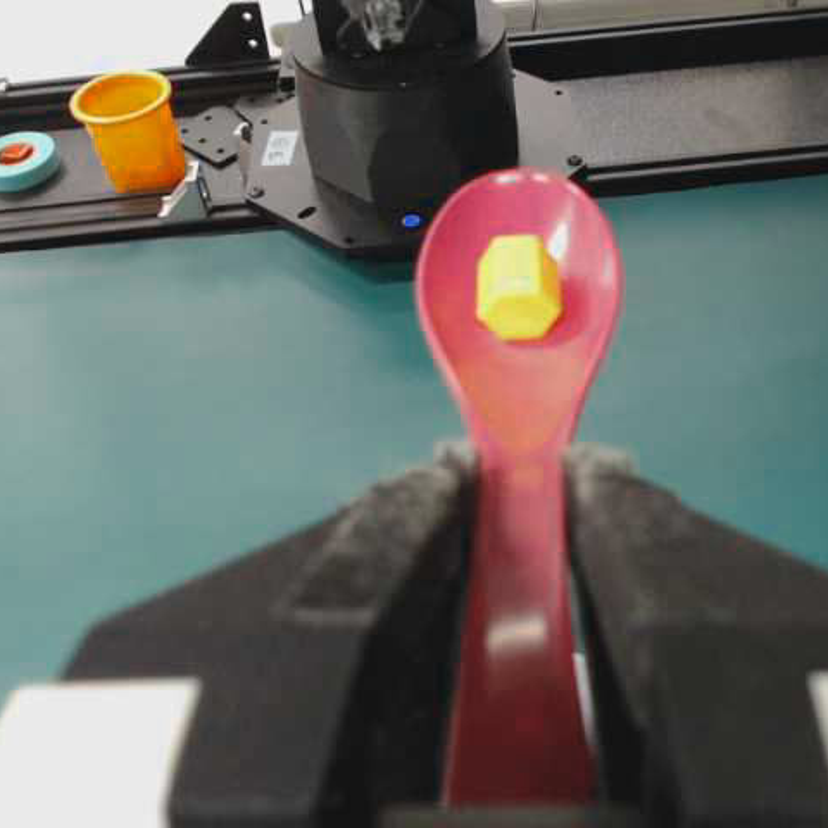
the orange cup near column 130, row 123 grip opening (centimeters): 5
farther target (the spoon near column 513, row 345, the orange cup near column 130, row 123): orange cup
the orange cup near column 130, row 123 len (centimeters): 7
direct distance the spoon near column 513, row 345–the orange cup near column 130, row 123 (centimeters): 53
